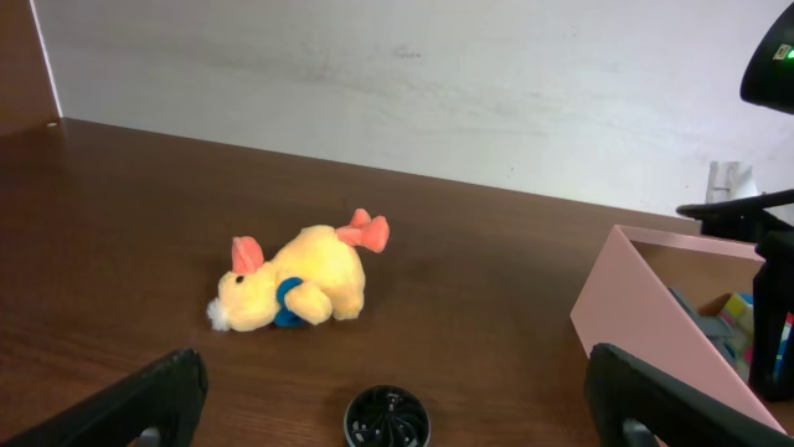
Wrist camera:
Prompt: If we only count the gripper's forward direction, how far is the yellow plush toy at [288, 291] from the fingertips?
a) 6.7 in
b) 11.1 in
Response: a

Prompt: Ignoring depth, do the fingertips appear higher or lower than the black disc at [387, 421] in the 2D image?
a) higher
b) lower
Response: a

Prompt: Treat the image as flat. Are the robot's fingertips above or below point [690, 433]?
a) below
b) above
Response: b

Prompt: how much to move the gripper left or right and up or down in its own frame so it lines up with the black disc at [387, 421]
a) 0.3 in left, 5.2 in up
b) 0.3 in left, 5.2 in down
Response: b

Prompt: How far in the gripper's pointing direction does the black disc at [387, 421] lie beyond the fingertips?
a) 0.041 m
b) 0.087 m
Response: b

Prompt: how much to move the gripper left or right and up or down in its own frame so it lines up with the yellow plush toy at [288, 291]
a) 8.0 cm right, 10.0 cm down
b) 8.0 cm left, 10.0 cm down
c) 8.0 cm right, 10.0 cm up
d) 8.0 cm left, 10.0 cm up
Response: b

